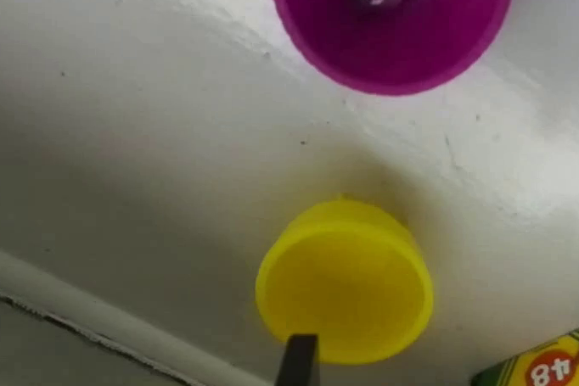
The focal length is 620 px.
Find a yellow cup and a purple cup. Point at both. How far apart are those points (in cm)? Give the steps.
Yellow cup: pixel (343, 285), depth ~ 20.7 cm
Purple cup: pixel (391, 47), depth ~ 16.7 cm
Difference in the image plane ~ 6.6 cm
Depth difference = 20.7 - 16.7 = 4.0 cm
Total distance = sqrt(difference in the image plane**2 + depth difference**2) = sqrt(6.6**2 + 4.0**2) = 7.7 cm
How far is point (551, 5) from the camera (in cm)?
17.9
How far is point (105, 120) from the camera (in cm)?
20.8
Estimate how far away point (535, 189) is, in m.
0.214
